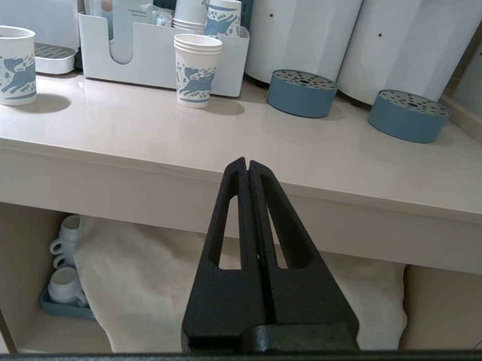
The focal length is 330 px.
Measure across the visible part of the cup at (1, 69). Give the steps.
Actual span ~ 10.5 cm
Edge pixels: (0, 25), (2, 103)
Span in the image = sqrt((2 - 0)**2 + (103 - 25)**2) = 78 px
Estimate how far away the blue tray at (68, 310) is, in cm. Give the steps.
Actual span ~ 11.6 cm
Edge pixels: (39, 296), (88, 319)
Span in the image = sqrt((88 - 39)**2 + (319 - 296)**2) = 54 px
Depth = focal length * actual span / span in the image = 330 * 11.6 / 54 = 70.9 cm
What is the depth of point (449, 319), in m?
0.595
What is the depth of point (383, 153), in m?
0.487
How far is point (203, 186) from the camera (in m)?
0.390
